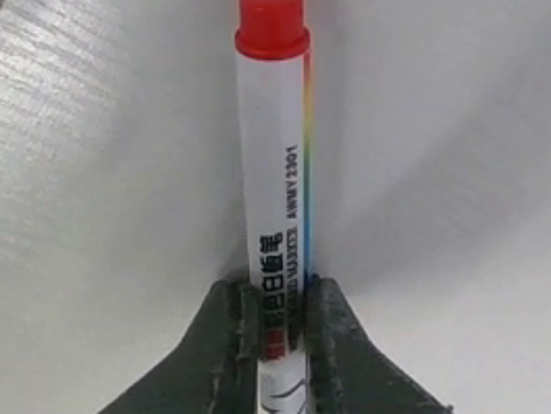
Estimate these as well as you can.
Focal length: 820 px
Operator: If you measured from the camera, would the surface at (175, 358) or the surface at (80, 381) be closer?
Robot: surface at (175, 358)
Operator: Can you measure the surface at (242, 136) to the surface at (119, 138) (centimeters)?
Robot: 1.9
Operator: Range to the surface at (242, 136) (centimeters)?
Robot: 12.2
